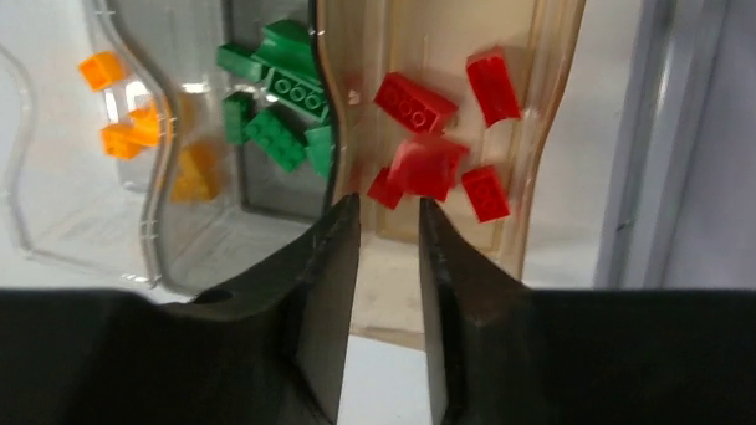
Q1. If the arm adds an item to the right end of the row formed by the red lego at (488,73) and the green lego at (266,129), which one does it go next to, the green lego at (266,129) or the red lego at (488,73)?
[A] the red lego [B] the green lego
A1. [A] the red lego

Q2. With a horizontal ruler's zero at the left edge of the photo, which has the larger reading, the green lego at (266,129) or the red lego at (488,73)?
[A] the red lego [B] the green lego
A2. [A] the red lego

